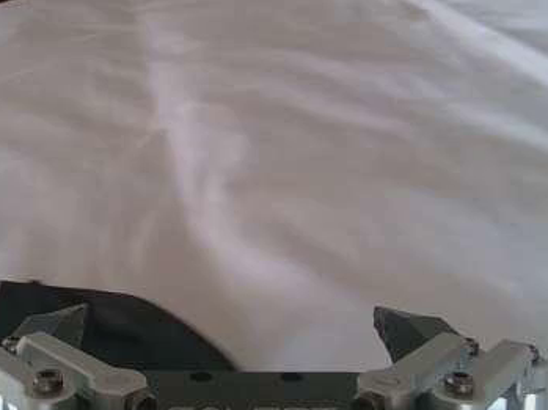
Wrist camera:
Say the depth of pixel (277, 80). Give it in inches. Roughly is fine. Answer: 22
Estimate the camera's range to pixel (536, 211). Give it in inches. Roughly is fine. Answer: 15
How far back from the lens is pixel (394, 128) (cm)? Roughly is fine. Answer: 48
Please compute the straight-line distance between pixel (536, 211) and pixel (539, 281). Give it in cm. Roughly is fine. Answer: 6
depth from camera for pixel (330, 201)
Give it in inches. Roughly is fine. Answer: 16
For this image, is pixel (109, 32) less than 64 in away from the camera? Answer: Yes.
